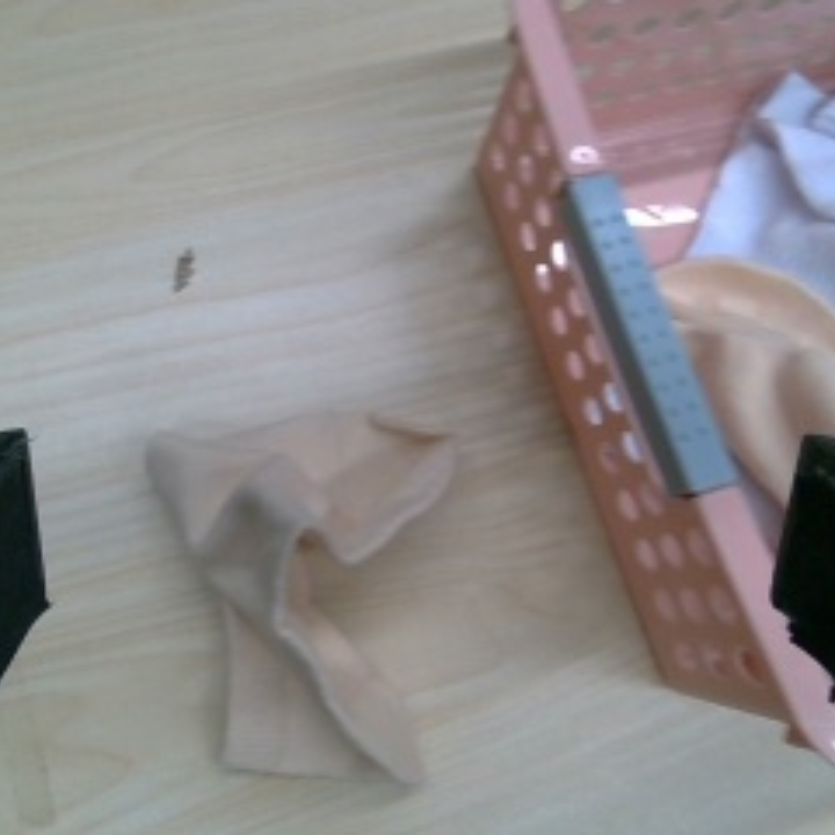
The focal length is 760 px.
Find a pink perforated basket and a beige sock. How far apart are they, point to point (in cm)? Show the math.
Pink perforated basket: at (641, 74), depth: about 25.3 cm
Beige sock: at (297, 492), depth: about 22.3 cm
Offset in the image plane: about 17.9 cm
Depth offset = 25.3 - 22.3 = 3.0 cm
Straight-line distance = sqrt(offset in the image plane^2 + depth offset^2) = sqrt(17.9^2 + 3.0^2) = 18.1 cm
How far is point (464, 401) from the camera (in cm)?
25.3
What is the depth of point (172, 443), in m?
0.24
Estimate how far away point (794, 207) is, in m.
0.26
